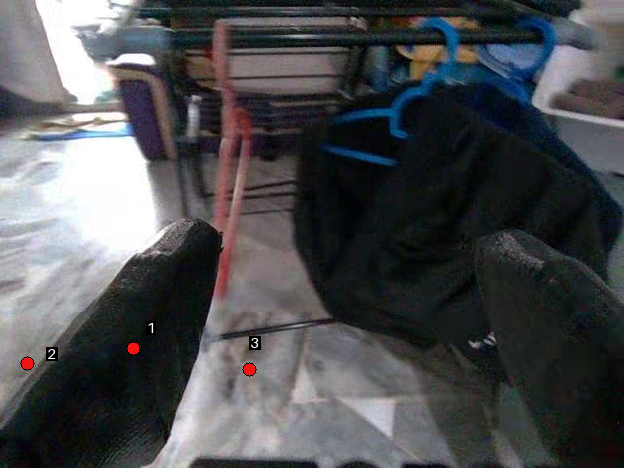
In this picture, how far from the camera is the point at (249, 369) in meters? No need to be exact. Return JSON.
{"answer_m": 1.02}
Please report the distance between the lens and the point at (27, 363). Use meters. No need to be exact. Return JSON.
{"answer_m": 1.02}
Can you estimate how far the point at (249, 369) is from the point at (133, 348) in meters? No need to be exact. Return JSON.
{"answer_m": 1.03}
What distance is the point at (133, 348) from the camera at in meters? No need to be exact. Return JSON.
{"answer_m": 0.06}
